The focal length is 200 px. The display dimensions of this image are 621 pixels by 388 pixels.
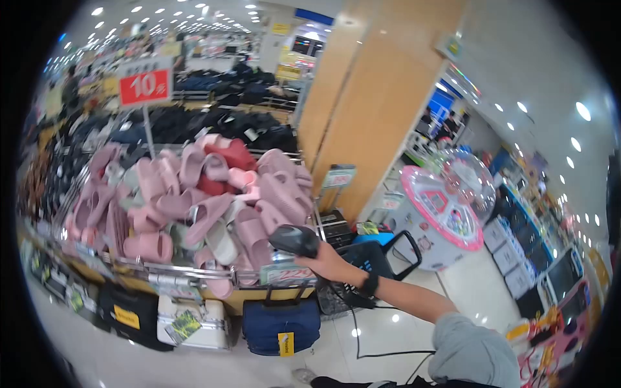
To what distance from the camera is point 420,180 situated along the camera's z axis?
78.15 inches

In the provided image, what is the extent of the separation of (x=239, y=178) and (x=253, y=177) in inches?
2.69

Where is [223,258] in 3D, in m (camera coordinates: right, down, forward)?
(-0.321, 0.196, 0.599)

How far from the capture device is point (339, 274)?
1.214ft

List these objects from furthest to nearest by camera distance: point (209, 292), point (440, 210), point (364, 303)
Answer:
point (440, 210) → point (209, 292) → point (364, 303)

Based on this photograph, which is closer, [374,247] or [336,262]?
[336,262]

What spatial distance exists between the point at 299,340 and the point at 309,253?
2.487 ft

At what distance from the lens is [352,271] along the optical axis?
1.223 feet

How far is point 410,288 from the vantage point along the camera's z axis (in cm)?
34.3

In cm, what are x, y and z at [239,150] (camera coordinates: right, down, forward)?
(-41.2, -26.1, 95.9)

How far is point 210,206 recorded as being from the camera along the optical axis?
0.582m

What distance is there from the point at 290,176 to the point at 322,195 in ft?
1.277

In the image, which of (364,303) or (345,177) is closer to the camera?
(364,303)

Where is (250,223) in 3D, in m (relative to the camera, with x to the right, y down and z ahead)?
(-0.230, 0.080, 0.646)

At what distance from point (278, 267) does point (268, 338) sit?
0.509 metres

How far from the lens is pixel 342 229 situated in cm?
133.7

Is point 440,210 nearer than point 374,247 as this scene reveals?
No

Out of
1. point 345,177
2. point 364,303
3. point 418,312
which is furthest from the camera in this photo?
point 345,177

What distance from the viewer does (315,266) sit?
0.383 m

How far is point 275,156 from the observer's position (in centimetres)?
100.1

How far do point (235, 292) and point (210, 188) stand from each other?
497mm

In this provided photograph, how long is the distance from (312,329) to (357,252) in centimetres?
65.0

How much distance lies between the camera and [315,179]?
1.211m
